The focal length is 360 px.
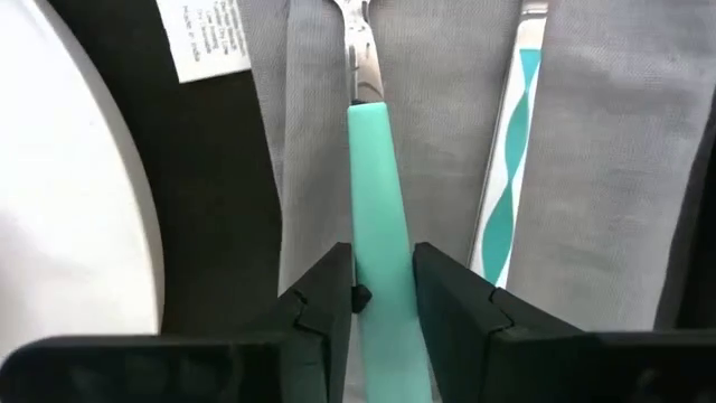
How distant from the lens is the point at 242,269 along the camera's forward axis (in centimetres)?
12.8

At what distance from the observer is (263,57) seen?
107 millimetres

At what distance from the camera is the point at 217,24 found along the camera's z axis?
0.353ft

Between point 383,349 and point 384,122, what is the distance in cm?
6.5

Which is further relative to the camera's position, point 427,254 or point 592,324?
point 592,324

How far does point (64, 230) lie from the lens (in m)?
0.115

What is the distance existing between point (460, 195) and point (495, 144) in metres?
0.018

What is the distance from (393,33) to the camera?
104mm

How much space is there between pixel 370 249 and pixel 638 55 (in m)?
0.093

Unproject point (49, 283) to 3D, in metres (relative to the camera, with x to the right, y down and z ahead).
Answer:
(-0.104, 0.028, 0.122)

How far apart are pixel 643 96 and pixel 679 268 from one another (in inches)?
2.23

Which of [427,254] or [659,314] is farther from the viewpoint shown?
[659,314]

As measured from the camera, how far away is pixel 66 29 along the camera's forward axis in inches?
3.96

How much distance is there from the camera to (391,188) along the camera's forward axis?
0.341 feet

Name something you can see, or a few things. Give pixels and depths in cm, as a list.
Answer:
- teal-handled utensil (378,202): 10.4 cm
- grey napkin (435,123): 10.8 cm

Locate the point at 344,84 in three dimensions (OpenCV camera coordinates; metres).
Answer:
(-0.004, -0.034, 0.106)

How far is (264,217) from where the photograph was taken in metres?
0.122
